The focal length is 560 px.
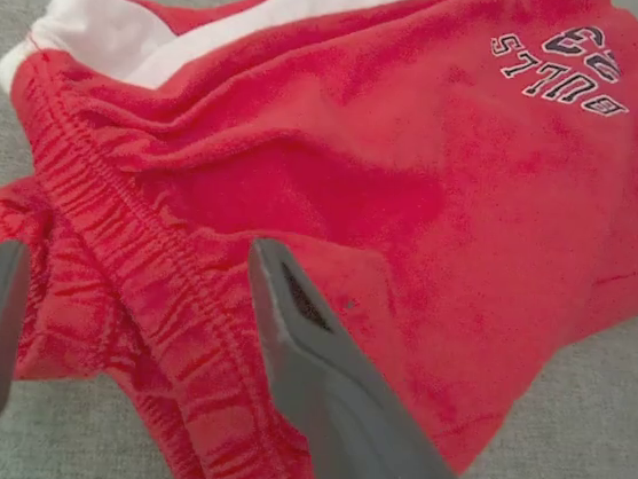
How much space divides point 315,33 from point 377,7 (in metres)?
0.038

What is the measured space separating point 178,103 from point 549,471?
0.498 ft

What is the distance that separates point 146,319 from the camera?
119mm

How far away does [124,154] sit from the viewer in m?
0.125

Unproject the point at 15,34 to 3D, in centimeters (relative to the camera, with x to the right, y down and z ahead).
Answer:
(-9.7, -6.6, 16.2)

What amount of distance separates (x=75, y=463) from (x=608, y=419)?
0.539 feet

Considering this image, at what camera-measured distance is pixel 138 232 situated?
121mm

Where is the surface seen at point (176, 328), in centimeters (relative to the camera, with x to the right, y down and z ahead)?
(-3.0, 1.9, 12.0)

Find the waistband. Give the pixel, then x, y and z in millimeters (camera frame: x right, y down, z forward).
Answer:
[131,292], at (-40, 12, 119)

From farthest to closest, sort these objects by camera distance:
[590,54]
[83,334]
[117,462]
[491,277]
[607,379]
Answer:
[590,54] > [607,379] > [491,277] > [117,462] > [83,334]

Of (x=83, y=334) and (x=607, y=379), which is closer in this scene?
(x=83, y=334)

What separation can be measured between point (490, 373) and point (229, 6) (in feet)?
0.462

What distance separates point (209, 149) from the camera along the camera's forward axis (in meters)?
0.138

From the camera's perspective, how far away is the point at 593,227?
0.696ft

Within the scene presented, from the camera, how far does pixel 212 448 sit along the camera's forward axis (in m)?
0.121

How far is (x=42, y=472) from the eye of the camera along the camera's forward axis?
12.9 cm

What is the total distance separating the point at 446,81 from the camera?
21.5 centimetres

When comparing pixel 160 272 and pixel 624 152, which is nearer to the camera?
pixel 160 272
